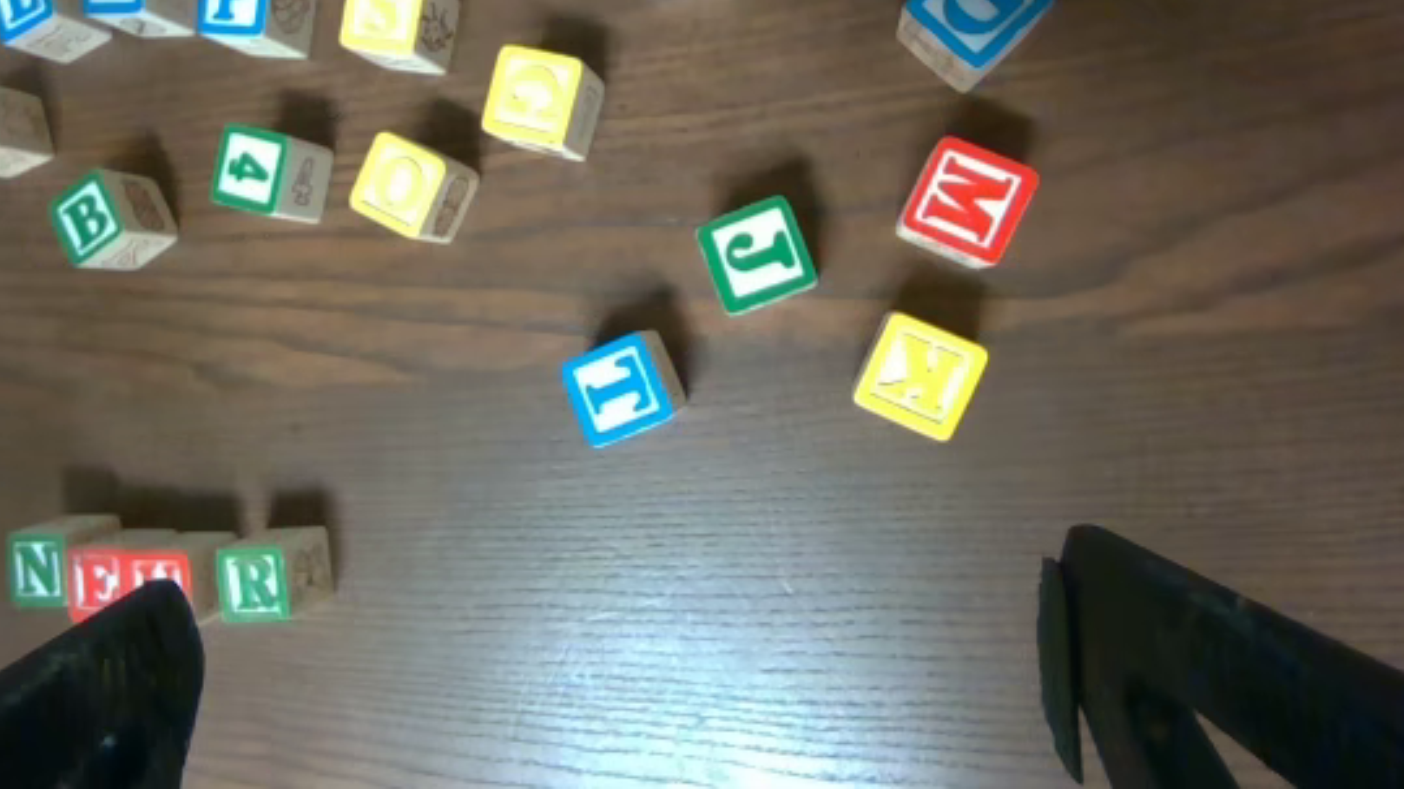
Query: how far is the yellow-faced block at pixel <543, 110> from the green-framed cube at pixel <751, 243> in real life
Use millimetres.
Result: Just about 82 mm.
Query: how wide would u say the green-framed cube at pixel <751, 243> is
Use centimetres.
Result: Approximately 3.0 cm.
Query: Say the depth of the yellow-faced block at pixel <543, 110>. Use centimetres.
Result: That's 28.1 cm.
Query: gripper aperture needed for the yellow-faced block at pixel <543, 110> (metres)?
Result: My estimate is 0.037 m.
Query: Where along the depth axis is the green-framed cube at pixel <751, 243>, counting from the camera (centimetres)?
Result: Estimated at 26.4 cm.
